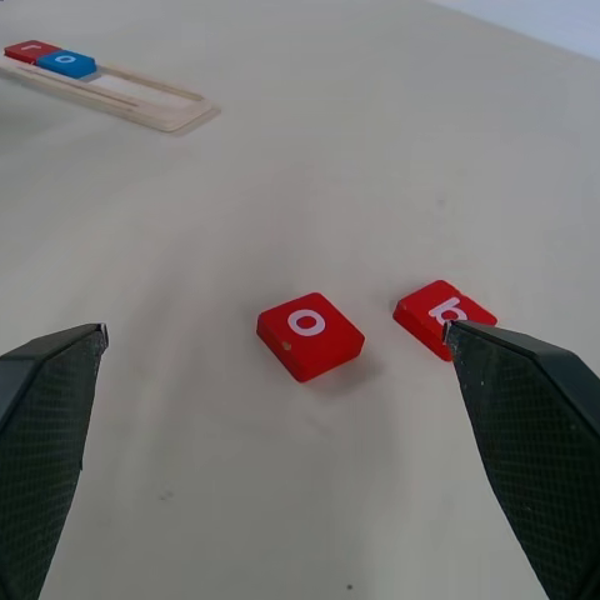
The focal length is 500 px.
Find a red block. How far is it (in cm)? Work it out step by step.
Pixel: (29, 53)
Edges: (4, 52), (51, 52)
Size in pixels = 51 - 4 = 47 px
True size ≈ 3.4 cm
Depth = focal length * true size / size in pixels = 500 * 3.4 / 47 = 36.2 cm
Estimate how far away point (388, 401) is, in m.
0.180
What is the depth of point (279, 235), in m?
0.246
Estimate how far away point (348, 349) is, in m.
0.181
